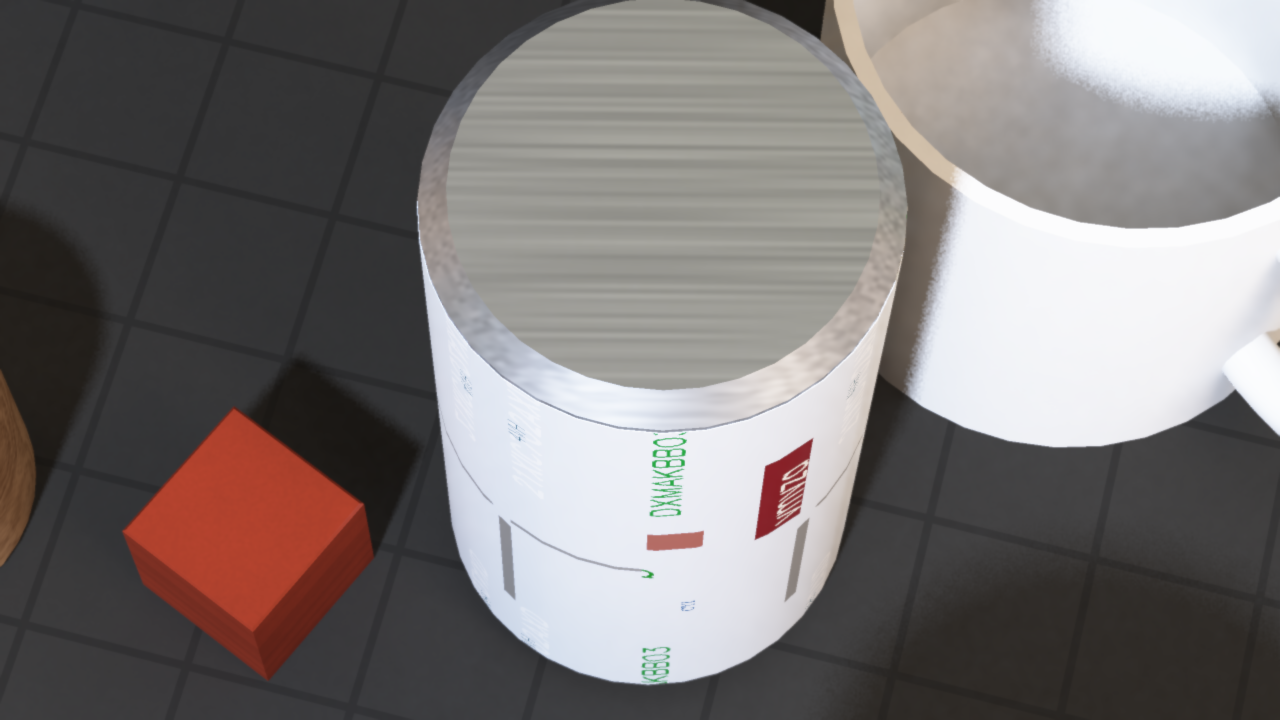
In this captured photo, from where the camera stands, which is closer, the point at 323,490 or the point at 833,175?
the point at 833,175

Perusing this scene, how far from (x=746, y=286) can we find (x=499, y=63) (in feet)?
0.153

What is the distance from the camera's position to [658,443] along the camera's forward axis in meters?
0.425

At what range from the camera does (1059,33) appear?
57.4 cm

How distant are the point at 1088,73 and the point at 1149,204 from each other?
27 mm

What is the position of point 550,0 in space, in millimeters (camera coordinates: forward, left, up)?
(580, 16, 65)

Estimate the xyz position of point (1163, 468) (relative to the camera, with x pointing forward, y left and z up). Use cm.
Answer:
(54.7, -8.9, -1.8)

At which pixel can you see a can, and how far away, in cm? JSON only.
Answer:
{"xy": [656, 326], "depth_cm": 42.3}

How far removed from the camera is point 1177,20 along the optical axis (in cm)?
57.5

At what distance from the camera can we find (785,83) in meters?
0.437

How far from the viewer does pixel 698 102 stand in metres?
0.435

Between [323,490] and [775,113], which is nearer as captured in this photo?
[775,113]

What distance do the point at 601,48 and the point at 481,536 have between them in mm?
94

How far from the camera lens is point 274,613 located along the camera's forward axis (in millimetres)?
509

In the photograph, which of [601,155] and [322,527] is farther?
[322,527]

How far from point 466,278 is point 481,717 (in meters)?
0.124

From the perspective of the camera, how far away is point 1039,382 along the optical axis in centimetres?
52.3

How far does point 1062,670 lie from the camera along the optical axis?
1.748ft
